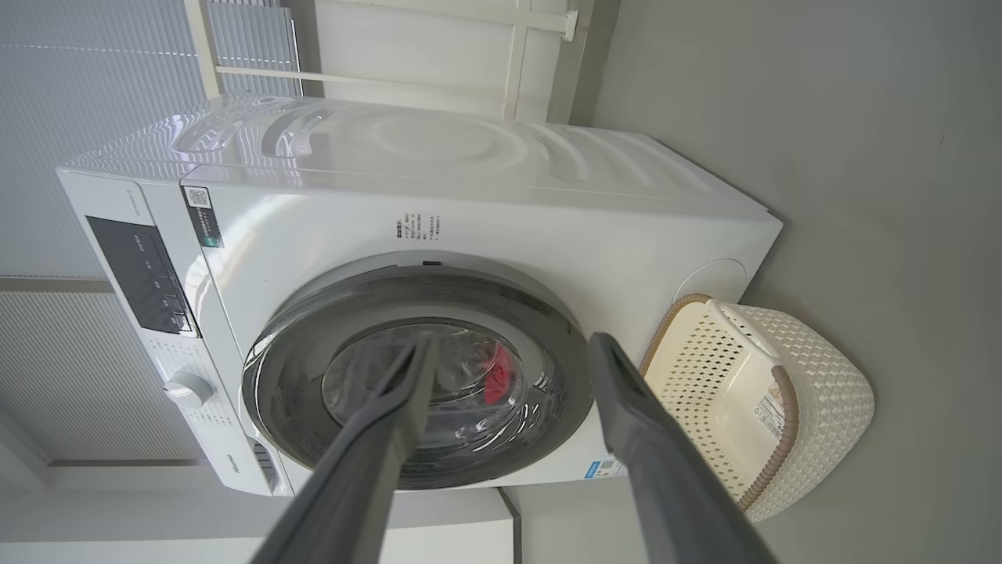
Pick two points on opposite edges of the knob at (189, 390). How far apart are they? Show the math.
Actual span ≈ 5.4 cm
Opposite edges: (173, 376), (204, 404)
Span in pixels = √((204 - 173)² + (404 - 376)²) = 42 px
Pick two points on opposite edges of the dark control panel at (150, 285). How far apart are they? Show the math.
Actual span ≈ 14.5 cm
Opposite edges: (120, 221), (174, 334)
Span in pixels = √((174 - 120)² + (334 - 221)²) = 125 px
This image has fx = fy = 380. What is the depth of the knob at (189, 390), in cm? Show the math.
Distance = focal length · actual span / span in pixels = 380 · 5.4 / 42 = 48.9 cm
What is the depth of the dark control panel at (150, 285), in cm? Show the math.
Distance = focal length · actual span / span in pixels = 380 · 14.5 / 125 = 44.1 cm
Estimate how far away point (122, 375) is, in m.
1.86
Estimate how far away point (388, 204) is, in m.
0.40
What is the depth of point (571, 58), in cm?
111.1
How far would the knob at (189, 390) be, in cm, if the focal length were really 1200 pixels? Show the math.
Distance = focal length · actual span / span in pixels = 1200 · 5.4 / 42 = 154.3 cm
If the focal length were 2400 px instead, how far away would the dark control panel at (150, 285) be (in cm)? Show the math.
Distance = focal length · actual span / span in pixels = 2400 · 14.5 / 125 = 278.4 cm
